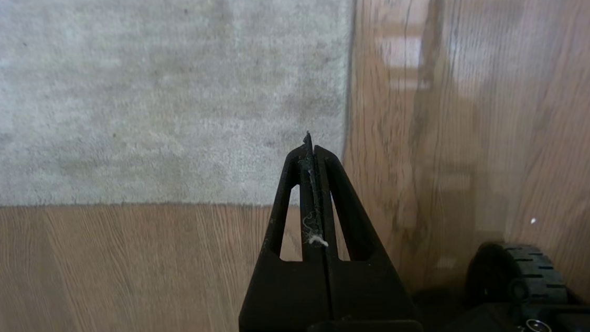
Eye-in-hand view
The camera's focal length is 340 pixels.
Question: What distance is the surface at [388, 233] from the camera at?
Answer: about 21.8 in

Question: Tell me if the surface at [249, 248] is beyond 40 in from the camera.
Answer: no

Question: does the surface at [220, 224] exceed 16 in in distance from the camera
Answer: yes

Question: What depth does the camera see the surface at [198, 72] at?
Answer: about 18.1 in

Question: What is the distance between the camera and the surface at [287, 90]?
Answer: about 18.3 in

